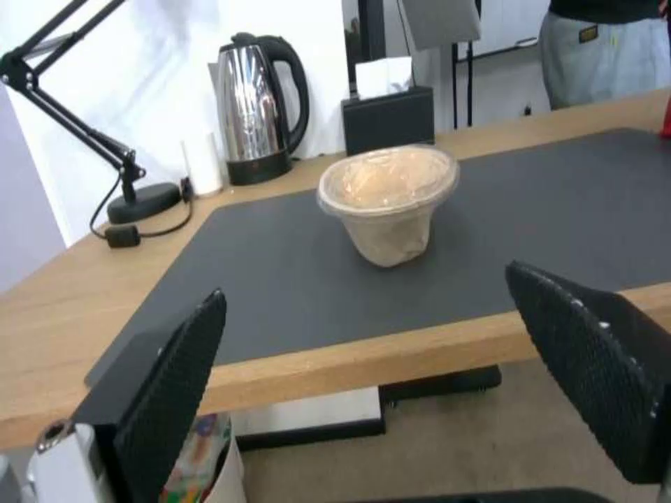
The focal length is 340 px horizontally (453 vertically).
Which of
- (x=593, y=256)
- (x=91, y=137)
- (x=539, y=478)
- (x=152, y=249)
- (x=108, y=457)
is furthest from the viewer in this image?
(x=539, y=478)

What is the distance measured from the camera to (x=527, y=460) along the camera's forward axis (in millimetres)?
1142

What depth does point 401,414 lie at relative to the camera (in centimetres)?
134.5

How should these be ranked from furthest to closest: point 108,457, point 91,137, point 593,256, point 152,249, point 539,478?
1. point 539,478
2. point 91,137
3. point 152,249
4. point 593,256
5. point 108,457

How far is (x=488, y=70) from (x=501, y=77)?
0.12m

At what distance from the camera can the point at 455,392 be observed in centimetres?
140.0

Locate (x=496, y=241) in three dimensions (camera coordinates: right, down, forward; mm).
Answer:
(178, -18, 378)

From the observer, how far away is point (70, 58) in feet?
2.77

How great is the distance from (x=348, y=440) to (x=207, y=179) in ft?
2.94

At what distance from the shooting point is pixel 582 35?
1090 millimetres

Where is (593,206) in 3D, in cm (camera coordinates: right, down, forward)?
(30.8, -5.1, 40.6)

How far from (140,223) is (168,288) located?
33.6 centimetres

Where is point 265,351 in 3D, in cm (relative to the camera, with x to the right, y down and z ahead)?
(-6.0, 5.7, 29.3)

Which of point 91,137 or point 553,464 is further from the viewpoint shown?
point 553,464

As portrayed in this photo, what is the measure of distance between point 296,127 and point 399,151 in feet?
1.42

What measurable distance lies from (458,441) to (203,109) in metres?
1.16

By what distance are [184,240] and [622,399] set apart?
0.57m

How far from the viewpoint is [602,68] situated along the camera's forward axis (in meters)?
1.08

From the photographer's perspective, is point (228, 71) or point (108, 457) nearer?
point (108, 457)

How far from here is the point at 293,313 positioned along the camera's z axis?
0.33m

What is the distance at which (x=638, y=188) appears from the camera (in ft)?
1.40

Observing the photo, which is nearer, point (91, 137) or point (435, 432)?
point (91, 137)

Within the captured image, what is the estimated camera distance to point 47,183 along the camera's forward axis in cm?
94.2
